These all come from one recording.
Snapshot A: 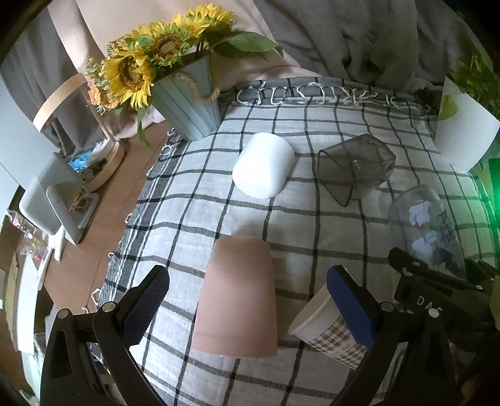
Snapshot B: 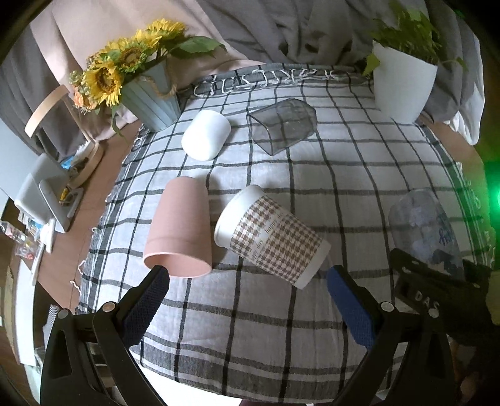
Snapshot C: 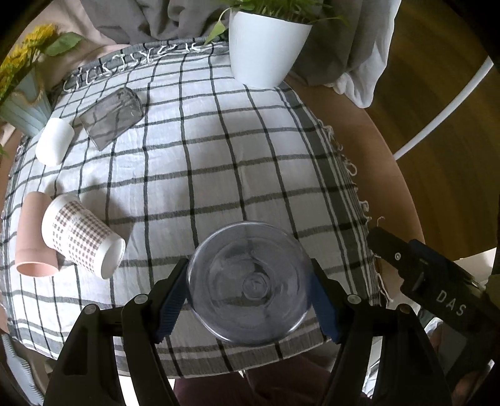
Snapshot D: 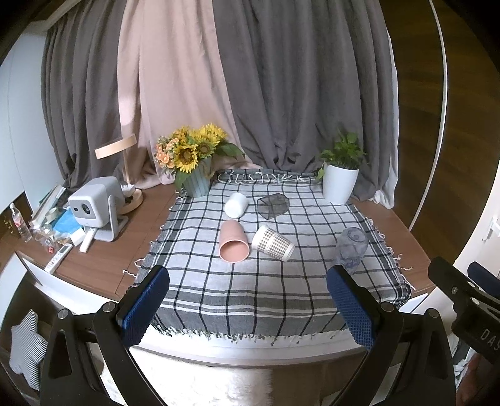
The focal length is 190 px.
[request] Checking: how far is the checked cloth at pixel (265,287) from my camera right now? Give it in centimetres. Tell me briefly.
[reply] I'd estimate 40.6 cm.
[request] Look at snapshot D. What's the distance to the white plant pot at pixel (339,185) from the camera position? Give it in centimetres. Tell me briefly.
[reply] That's 63.9 cm.
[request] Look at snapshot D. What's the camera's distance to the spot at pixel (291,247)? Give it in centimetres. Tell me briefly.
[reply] Looks like 44.4 cm.
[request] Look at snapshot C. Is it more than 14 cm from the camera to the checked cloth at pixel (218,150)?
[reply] yes
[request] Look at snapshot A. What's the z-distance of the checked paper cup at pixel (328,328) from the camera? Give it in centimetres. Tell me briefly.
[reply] About 10.7 cm.
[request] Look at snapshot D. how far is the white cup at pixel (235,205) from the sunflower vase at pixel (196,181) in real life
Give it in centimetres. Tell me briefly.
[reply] It comes to 20.7 cm.
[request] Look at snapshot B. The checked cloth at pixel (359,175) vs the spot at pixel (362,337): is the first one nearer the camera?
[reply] no
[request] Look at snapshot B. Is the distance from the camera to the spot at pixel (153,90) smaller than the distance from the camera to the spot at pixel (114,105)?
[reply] no
